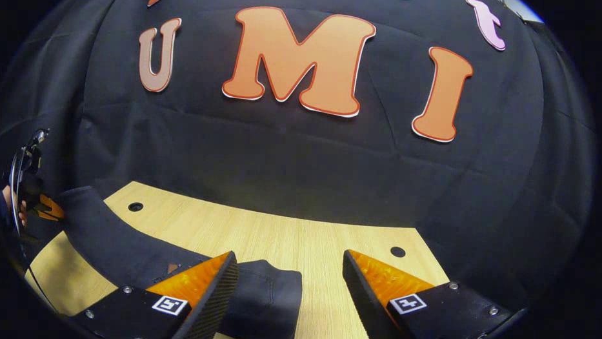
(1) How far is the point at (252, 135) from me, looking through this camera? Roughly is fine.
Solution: About 20 inches
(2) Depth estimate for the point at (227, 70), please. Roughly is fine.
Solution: About 17 inches
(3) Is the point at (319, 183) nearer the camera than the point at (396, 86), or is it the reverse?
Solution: The point at (396, 86)
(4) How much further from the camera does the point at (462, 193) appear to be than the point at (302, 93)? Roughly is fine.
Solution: About 4 inches
